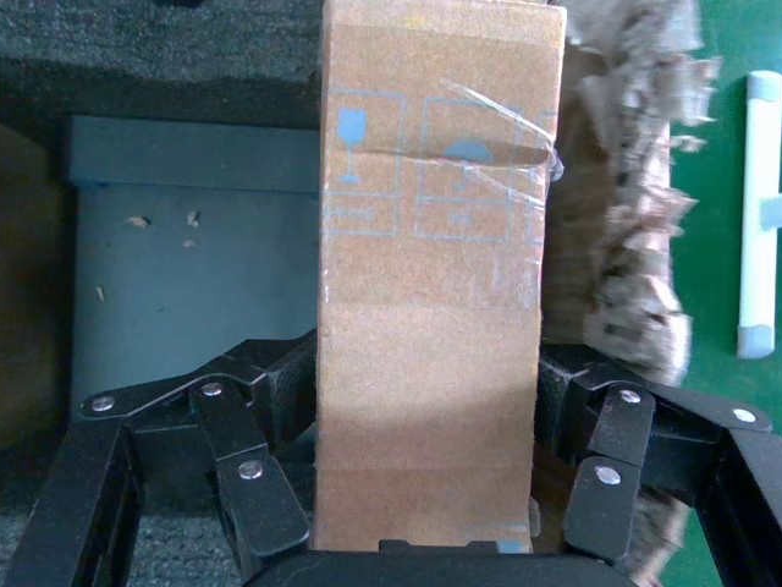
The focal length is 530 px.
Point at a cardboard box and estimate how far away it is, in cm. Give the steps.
Position in the image: (440, 67)
Edges: (322, 273), (539, 277)
Span in pixels = sqrt((539 - 322)**2 + (277 - 273)**2) = 217 px
Real span ~ 4.9 cm
Distance = focal length * real span / span in pixels = 530 * 4.9 / 217 = 12.0 cm
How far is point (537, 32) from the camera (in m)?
0.115
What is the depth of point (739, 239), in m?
1.053
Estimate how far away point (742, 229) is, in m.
1.051
